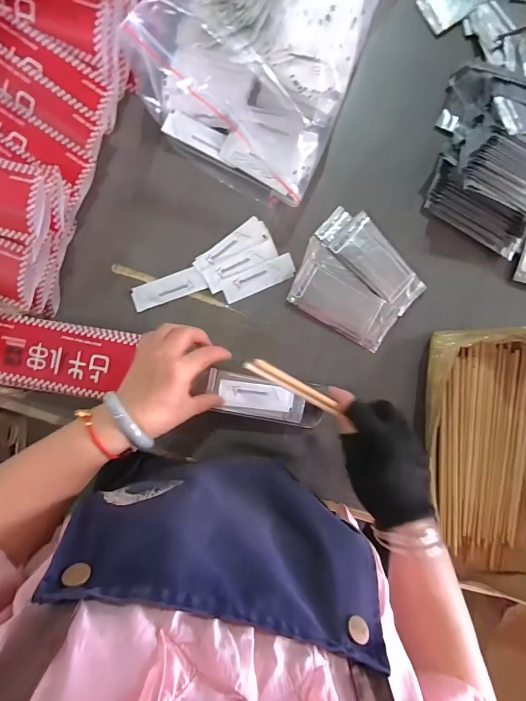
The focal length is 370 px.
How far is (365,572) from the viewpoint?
28.5 centimetres

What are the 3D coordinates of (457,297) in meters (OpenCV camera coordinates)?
(0.243, -0.066, 0.464)

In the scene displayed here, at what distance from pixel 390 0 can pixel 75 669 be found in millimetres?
683

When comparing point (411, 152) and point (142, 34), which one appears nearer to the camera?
point (142, 34)

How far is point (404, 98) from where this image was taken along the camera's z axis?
462 millimetres

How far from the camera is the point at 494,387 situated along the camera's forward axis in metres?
0.441

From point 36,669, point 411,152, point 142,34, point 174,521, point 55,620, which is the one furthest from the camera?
point 411,152

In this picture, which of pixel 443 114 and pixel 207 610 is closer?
pixel 207 610

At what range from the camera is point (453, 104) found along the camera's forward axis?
0.455 m

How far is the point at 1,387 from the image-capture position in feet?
1.404

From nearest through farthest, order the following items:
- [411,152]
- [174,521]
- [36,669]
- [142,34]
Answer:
[36,669]
[174,521]
[142,34]
[411,152]

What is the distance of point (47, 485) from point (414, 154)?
0.552 meters

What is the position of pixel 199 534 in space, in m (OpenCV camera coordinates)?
(-0.044, 0.128, 0.258)

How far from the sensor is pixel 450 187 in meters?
0.438

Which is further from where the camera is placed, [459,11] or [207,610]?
[459,11]

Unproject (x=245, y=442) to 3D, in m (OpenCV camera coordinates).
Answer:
(-0.022, 0.116, 0.467)

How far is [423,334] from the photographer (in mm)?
471

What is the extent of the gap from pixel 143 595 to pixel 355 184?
471mm

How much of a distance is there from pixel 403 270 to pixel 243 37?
30.1 cm

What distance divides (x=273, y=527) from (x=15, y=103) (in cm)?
51.4

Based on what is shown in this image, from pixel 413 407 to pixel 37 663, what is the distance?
42.6 cm

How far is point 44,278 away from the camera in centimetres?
42.3

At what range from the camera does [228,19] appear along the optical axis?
1.228ft
